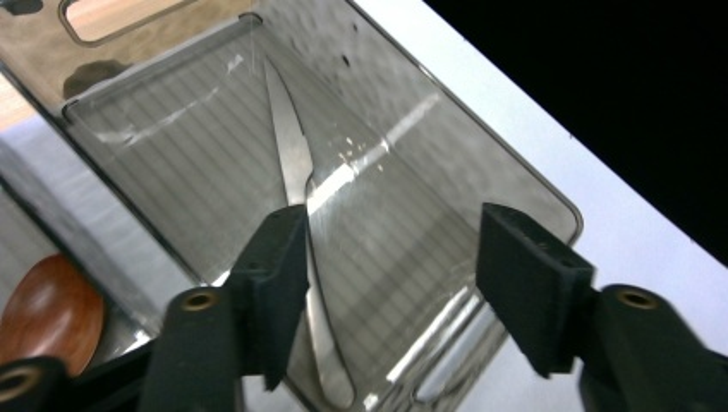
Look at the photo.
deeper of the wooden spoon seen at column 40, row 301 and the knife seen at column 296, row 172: The knife.
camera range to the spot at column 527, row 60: 47.1 cm.
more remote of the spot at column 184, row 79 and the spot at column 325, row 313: The spot at column 184, row 79.
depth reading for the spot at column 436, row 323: 23.0 cm.
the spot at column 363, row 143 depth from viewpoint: 26.1 cm.
